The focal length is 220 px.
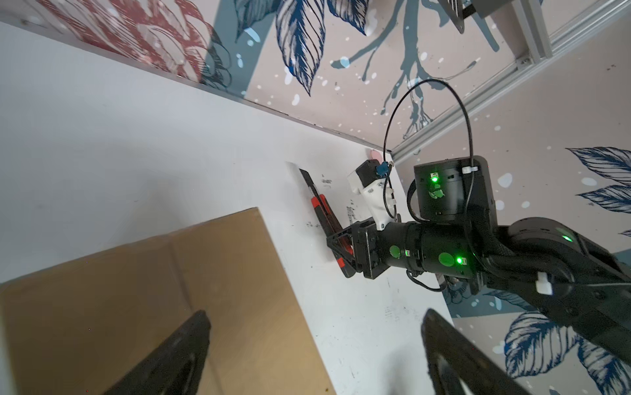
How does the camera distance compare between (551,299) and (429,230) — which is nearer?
(551,299)

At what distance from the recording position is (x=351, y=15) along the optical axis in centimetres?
40.2

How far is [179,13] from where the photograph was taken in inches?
13.40

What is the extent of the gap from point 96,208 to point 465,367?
346 mm

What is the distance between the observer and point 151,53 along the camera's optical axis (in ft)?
1.225

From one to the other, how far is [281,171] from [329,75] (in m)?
0.239

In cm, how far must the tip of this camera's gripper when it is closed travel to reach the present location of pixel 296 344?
7.9

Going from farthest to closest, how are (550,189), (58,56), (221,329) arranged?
1. (550,189)
2. (58,56)
3. (221,329)

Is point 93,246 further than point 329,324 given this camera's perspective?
No

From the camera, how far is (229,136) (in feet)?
1.311

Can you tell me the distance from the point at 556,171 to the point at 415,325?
45.3 centimetres

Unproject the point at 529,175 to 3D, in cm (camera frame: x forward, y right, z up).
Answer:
(53.5, 52.1, 3.9)

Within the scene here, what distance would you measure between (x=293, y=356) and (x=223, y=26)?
44.6 cm

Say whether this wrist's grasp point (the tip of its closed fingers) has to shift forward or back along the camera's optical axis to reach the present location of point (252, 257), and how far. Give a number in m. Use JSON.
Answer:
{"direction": "forward", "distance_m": 0.069}

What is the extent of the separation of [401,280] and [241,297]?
1.546ft

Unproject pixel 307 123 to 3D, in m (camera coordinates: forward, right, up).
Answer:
(0.589, -0.018, 0.172)

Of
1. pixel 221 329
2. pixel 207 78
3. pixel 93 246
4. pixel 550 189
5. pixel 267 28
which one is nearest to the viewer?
pixel 221 329

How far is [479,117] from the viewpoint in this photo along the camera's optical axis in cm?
63.4

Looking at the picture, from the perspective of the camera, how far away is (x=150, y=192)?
288mm

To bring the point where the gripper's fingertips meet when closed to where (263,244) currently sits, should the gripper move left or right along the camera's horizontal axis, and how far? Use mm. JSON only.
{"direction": "left", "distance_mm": 39}

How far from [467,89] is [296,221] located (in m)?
0.598

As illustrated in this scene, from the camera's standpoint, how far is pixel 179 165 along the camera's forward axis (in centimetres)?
32.5

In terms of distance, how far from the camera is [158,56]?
38.0cm

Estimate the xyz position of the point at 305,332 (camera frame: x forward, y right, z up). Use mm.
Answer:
(163, -6, -96)

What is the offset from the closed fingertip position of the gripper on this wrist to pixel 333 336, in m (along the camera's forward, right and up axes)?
(0.264, 0.031, -0.166)

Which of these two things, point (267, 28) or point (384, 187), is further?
point (267, 28)

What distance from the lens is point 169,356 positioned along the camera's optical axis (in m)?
0.070
